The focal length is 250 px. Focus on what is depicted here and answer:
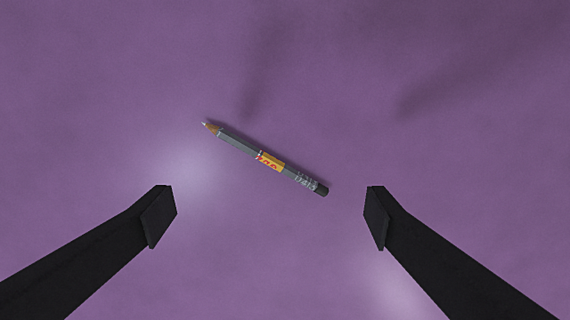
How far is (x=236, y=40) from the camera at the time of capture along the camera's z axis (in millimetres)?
152

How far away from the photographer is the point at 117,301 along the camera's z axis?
232 mm

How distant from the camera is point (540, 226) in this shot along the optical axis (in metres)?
0.20

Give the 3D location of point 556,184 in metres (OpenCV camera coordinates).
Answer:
(0.208, 0.019, 0.188)

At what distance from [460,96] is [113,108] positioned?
234 mm

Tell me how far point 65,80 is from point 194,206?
0.12m

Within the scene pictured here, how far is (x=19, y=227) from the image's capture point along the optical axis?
7.94 inches

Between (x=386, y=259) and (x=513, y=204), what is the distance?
4.24 inches

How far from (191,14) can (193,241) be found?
0.17m

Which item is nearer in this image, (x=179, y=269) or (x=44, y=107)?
(x=44, y=107)

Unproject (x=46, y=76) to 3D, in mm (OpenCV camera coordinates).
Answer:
(-155, -55, 159)

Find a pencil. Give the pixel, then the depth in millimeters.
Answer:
(267, 159), 173 millimeters

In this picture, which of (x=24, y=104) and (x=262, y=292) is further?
(x=262, y=292)

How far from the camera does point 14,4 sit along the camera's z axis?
145 millimetres

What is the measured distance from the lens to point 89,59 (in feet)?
0.51

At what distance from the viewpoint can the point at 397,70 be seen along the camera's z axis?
0.16 m

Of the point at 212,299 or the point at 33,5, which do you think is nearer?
the point at 33,5

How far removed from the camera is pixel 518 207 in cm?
19.6
